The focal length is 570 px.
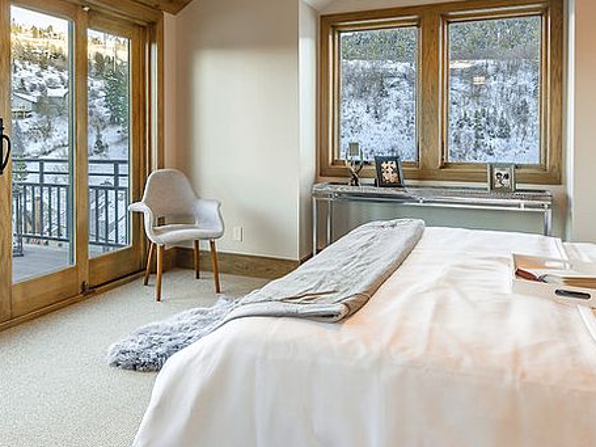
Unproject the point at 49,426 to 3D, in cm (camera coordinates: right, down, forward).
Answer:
(-101, 80, 236)

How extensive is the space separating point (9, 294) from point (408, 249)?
2450 mm

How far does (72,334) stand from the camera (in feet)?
11.1

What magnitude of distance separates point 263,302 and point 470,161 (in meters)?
3.19

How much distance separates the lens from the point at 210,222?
4.33m

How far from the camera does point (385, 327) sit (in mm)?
1627

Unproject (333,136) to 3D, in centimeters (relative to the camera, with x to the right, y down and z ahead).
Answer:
(30, -77, 492)

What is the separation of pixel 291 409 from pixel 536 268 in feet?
3.70

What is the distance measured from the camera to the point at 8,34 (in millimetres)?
3221

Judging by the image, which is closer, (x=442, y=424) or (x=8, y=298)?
(x=442, y=424)

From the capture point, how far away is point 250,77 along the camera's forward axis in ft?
14.9

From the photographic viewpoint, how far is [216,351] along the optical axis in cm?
164

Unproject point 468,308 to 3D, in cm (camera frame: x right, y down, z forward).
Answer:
(51, 24, 181)

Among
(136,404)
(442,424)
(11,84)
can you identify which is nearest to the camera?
(442,424)

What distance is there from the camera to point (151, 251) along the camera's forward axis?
474 cm

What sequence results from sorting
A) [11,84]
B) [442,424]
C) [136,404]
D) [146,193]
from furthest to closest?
[146,193], [11,84], [136,404], [442,424]

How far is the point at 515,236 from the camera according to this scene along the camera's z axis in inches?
117

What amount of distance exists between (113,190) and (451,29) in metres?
2.97

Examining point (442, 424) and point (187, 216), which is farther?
point (187, 216)

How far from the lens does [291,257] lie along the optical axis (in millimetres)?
4623

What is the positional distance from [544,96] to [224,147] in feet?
8.29

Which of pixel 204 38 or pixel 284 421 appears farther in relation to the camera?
pixel 204 38

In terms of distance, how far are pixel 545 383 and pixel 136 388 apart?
193cm
